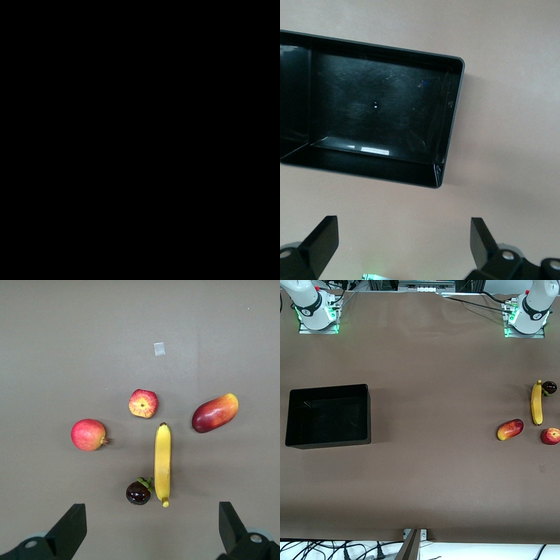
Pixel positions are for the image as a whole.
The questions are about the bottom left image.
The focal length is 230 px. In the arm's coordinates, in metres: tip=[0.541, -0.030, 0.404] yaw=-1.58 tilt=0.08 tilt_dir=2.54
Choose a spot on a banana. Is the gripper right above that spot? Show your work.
Banana: pixel (163, 462)
Going straight down, the gripper lands at: (170, 422)
Offset right in the image ≈ -0.018 m
Offset up in the image ≈ -0.092 m
Image right, in the arm's axes = (cos(yaw), sin(yaw)) = (cos(-1.58), sin(-1.58)) = (-0.009, -1.000)
Image up, in the arm's axes = (-sin(yaw), cos(yaw)) = (1.000, -0.009)
Move = offset right * image right + offset up * image up = -0.018 * (-0.009, -1.000) + (-0.092) * (1.000, -0.009) = (-0.092, 0.019) m
New position = tip + move = (0.541, -0.030) + (-0.092, 0.019) = (0.449, -0.011) m
Length of the move = sqrt((-0.092)^2 + 0.019^2) = 0.094 m
Lined up (within 0.02 m)? 0.094 >= 0.02, so no
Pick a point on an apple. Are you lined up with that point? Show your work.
Apple: pixel (143, 404)
Going straight down, the gripper lands at: (170, 422)
Offset right in the image ≈ -0.059 m
Offset up in the image ≈ 0.052 m
Image right, in the arm's axes = (cos(yaw), sin(yaw)) = (cos(-1.58), sin(-1.58)) = (-0.009, -1.000)
Image up, in the arm's axes = (-sin(yaw), cos(yaw)) = (1.000, -0.009)
Move = offset right * image right + offset up * image up = -0.059 * (-0.009, -1.000) + 0.052 * (1.000, -0.009) = (0.053, 0.059) m
New position = tip + move = (0.541, -0.030) + (0.053, 0.059) = (0.594, 0.029) m
Length of the move = sqrt(0.053^2 + 0.059^2) = 0.079 m
Lined up (within 0.02 m)? 0.079 >= 0.02, so no
